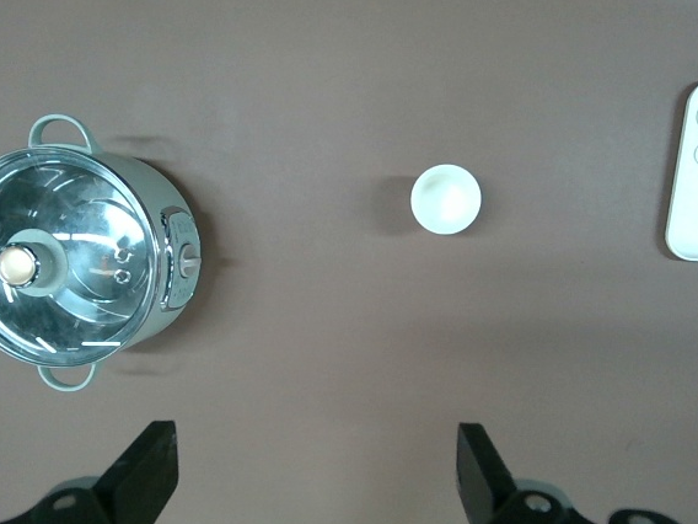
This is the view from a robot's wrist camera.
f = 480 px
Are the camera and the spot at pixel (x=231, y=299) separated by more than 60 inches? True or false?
False
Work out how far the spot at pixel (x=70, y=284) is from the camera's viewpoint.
Approx. 21.3 inches
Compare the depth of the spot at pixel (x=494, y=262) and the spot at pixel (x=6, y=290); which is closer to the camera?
The spot at pixel (x=6, y=290)
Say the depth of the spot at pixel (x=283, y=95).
Approx. 24.1 inches
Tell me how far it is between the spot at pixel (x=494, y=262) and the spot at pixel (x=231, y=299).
Approx. 13.9 inches
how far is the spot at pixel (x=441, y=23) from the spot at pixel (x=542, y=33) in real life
Approx. 4.9 inches
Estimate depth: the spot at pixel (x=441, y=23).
Approx. 23.3 inches
